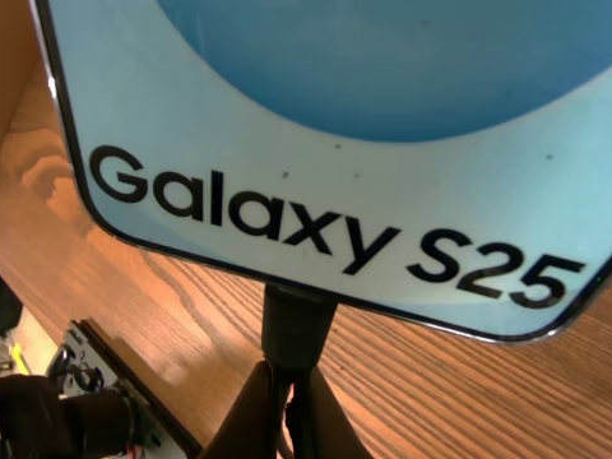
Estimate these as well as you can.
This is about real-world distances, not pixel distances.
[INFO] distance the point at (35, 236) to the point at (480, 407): 24 inches
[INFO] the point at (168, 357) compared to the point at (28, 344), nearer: The point at (168, 357)
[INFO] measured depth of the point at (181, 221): 2 inches
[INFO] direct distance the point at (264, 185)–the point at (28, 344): 90 inches
